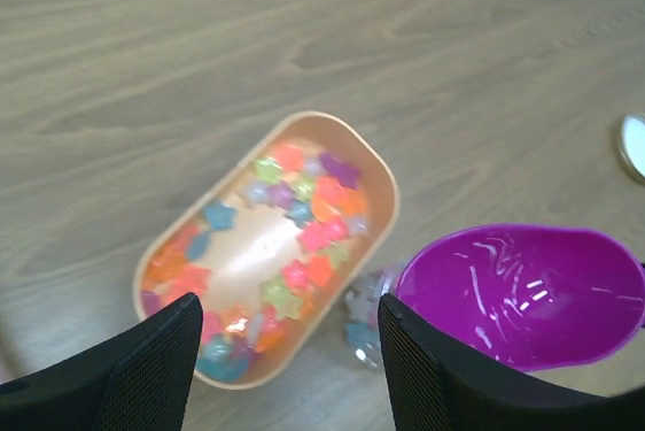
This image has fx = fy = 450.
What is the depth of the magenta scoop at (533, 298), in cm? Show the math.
Actual size ~ 6.2 cm
Opposite edges: (533, 225), (533, 369)
Apparent size = 369 - 225 = 144 px
Distance from the camera = focal length * actual size / apparent size = 450 * 6.2 / 144 = 19.4 cm
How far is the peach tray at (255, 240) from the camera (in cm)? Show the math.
Actual size ~ 11.0 cm
Opposite edges: (213, 189), (329, 308)
Apparent size = sqrt((329 - 213)**2 + (308 - 189)**2) = 166 px
Distance from the camera = focal length * actual size / apparent size = 450 * 11.0 / 166 = 29.8 cm
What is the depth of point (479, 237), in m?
0.197
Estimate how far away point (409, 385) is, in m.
0.101
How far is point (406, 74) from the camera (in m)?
0.401
